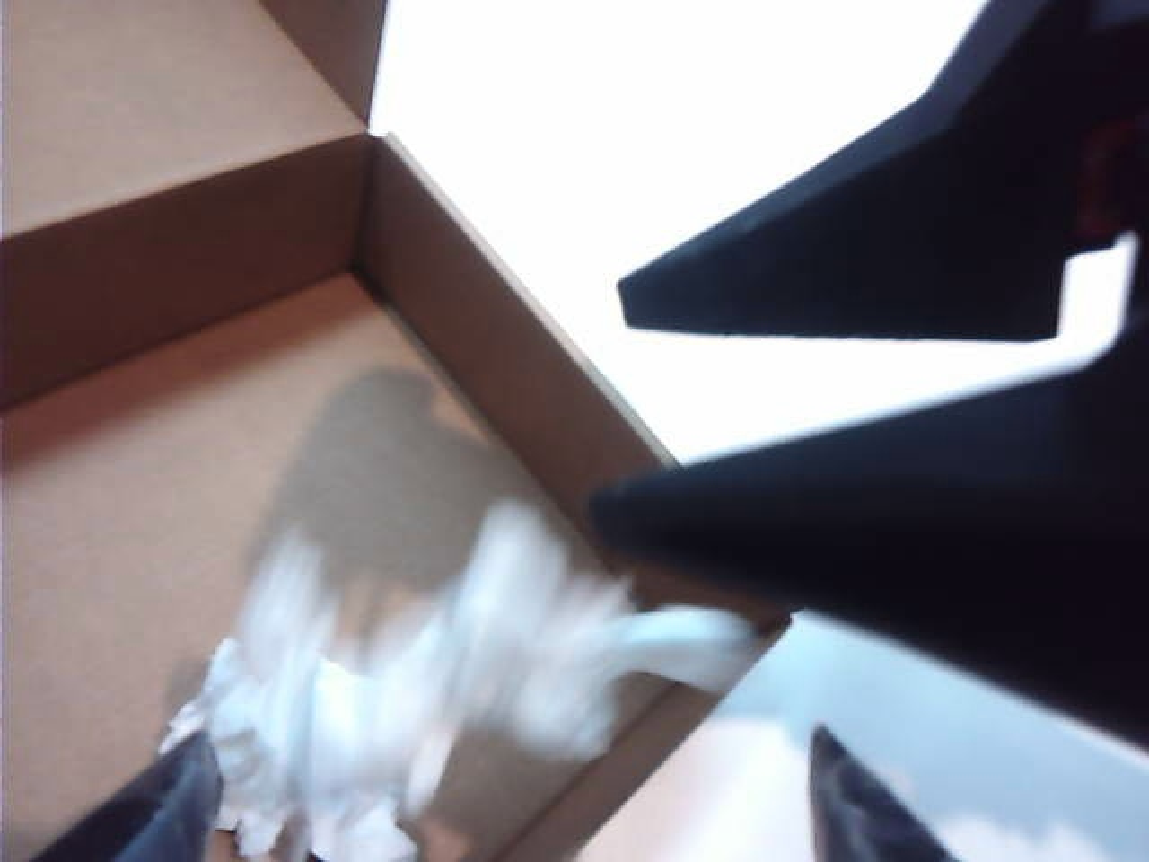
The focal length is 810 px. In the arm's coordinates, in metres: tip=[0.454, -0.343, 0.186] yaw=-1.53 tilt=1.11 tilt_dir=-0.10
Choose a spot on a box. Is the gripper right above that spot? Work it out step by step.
Box: pixel (261, 333)
Where the gripper would land: below the image
Gap right in the image ≈ -0.067 m
Gap up in the image ≈ 0.152 m
Image right, in the arm's axes = (cos(yaw), sin(yaw)) = (cos(-1.53), sin(-1.53)) = (0.041, -0.999)
Image up, in the arm's axes = (-sin(yaw), cos(yaw)) = (0.999, 0.041)
Move = gap right * image right + gap up * image up = -0.067 * (0.041, -0.999) + 0.152 * (0.999, 0.041) = (0.149, 0.073) m
New position = tip + move = (0.454, -0.343) + (0.149, 0.073) = (0.603, -0.270) m
Length of the move = sqrt(0.149^2 + 0.073^2) = 0.166 m
Lined up (within 0.02 m)? 0.166 >= 0.02, so no
